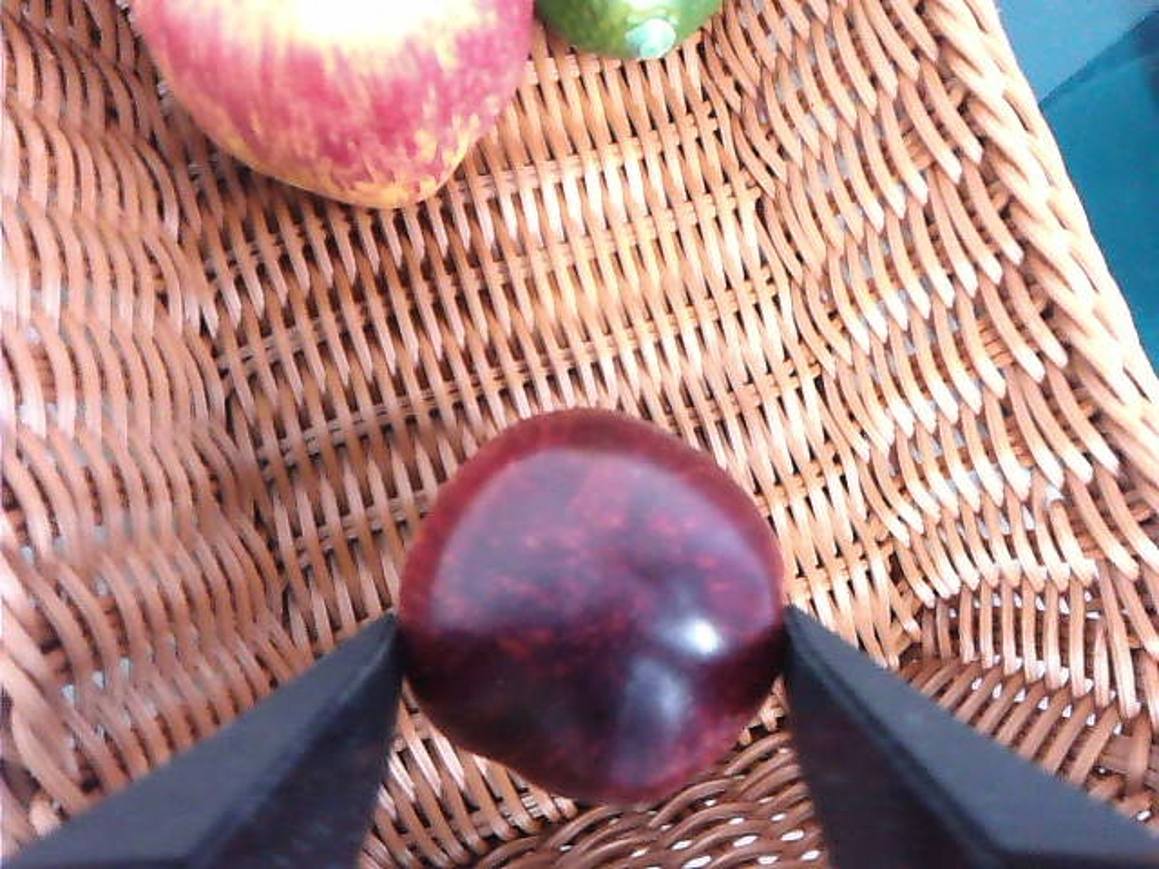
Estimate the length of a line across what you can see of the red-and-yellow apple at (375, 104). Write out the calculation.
Actual span ≈ 5.7 cm
Edge pixels: (181, 104), (506, 104)
Apparent span = 506 - 181 = 325 px
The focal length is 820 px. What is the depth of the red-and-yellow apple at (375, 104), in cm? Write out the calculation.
Depth = focal length * actual span / apparent span = 820 * 5.7 / 325 = 14.4 cm
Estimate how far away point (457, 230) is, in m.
0.190
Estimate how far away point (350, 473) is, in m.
0.180
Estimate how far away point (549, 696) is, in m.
0.115
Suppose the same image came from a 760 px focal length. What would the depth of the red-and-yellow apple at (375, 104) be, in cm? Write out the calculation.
Depth = focal length * actual span / apparent span = 760 * 5.7 / 325 = 13.3 cm
